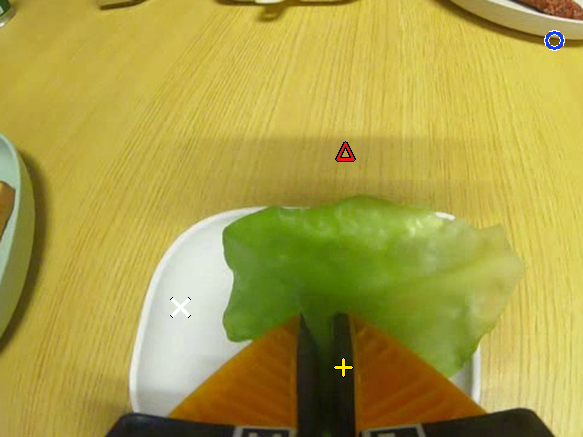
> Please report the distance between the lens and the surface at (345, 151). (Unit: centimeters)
22.1 cm.
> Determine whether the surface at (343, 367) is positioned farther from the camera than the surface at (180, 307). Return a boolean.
False
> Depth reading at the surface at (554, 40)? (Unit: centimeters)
25.7 cm.
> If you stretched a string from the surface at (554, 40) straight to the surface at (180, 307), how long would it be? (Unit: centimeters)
36.4 cm.
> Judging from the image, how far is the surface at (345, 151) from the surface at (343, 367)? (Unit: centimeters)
14.6 cm.
